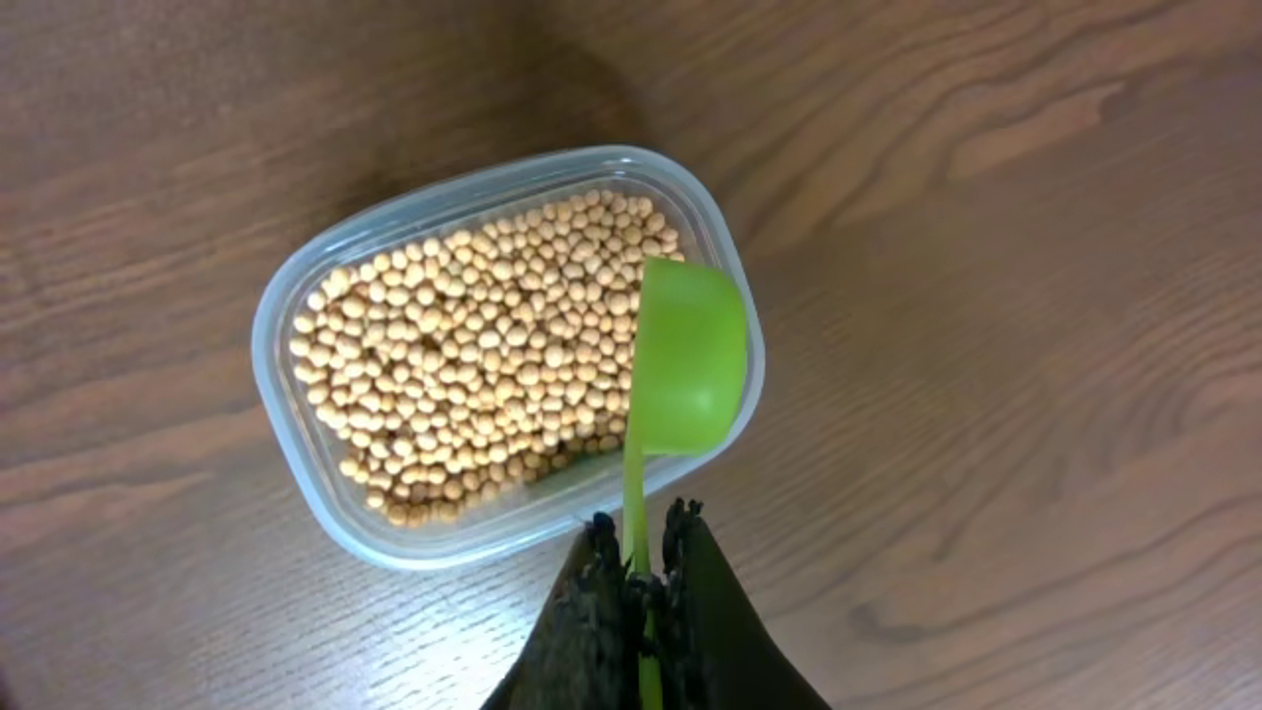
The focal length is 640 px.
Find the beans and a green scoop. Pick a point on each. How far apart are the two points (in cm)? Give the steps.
Beans: at (474, 355), depth ≈ 22.1 cm
Green scoop: at (691, 355), depth ≈ 12.1 cm
Gap across the image ≈ 6.4 cm
Depth gap = 22.1 - 12.1 = 10.0 cm
Total distance = sqrt(gap across the image^2 + depth gap^2) = sqrt(6.4^2 + 10.0^2) = 11.9 cm
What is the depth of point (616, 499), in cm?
21.8
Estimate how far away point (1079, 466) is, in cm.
34.5
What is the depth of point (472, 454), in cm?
22.6
